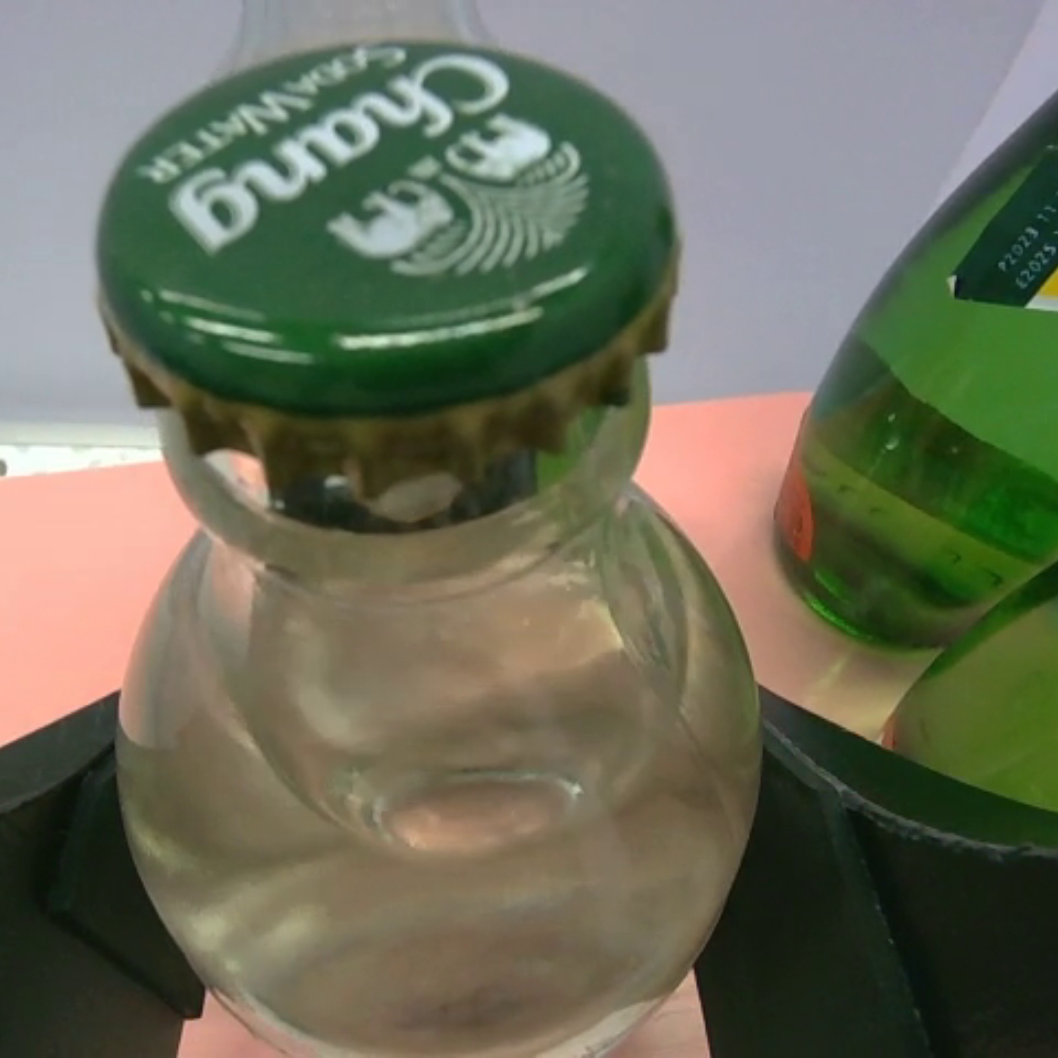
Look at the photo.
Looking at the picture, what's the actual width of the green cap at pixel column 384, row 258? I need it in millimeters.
My estimate is 40 mm.
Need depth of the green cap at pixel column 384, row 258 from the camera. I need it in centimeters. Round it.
Roughly 5 cm.
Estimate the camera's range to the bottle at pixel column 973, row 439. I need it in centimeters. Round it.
It's about 15 cm away.
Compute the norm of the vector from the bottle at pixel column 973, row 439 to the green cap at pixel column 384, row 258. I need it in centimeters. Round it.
Best guess: 14 cm.
